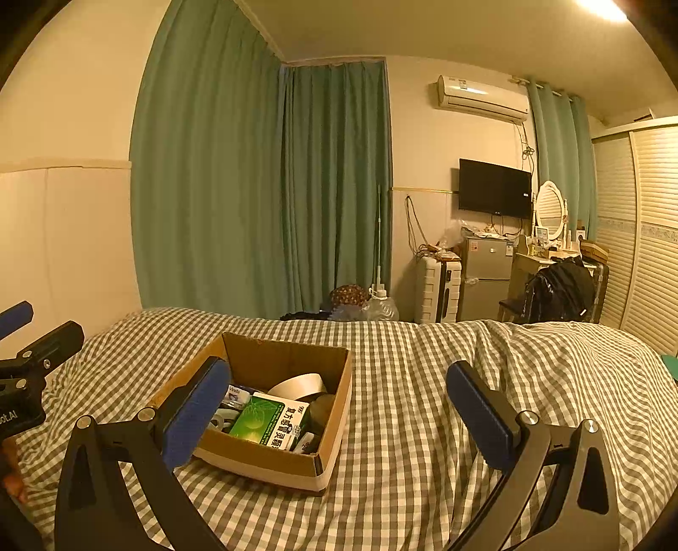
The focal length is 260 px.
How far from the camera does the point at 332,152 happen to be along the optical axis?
2093mm

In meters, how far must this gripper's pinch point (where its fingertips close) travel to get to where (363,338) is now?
0.43

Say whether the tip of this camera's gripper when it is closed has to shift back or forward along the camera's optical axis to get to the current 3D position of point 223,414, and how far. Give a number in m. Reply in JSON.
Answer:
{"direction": "forward", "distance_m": 0.142}

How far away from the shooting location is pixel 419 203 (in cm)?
205.3

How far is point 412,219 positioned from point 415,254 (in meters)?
0.30

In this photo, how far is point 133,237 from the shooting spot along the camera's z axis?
672mm

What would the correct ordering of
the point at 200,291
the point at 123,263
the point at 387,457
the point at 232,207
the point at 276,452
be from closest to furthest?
1. the point at 276,452
2. the point at 387,457
3. the point at 123,263
4. the point at 200,291
5. the point at 232,207

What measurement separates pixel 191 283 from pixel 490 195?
88.40 inches

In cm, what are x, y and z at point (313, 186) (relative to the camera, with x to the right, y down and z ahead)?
(-22.8, -86.9, 217.1)

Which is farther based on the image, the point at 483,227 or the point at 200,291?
the point at 483,227

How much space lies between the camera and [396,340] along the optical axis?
543 mm

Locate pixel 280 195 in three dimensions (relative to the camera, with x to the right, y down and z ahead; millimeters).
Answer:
(-514, -792, 2159)

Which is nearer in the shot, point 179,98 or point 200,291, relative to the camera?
point 179,98

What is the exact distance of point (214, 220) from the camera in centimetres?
119.6

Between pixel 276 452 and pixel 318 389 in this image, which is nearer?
pixel 276 452

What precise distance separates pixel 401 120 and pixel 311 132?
81.5 cm

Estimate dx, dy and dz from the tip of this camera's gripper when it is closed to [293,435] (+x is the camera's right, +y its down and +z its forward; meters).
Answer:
(-0.051, 0.127, 0.121)

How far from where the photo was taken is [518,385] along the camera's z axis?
301 millimetres

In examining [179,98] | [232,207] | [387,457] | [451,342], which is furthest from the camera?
[232,207]

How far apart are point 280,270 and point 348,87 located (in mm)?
1824

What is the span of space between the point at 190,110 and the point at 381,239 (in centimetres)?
179.0

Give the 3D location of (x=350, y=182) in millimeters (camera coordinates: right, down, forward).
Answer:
(95, -901, 2163)

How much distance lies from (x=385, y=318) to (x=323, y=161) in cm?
147.4

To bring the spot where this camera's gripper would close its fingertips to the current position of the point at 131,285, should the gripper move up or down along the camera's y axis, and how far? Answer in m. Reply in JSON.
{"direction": "up", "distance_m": 0.037}

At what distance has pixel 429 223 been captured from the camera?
2.07 metres

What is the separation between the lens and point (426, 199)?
2.03 m

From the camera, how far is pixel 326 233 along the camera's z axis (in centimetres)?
230.4
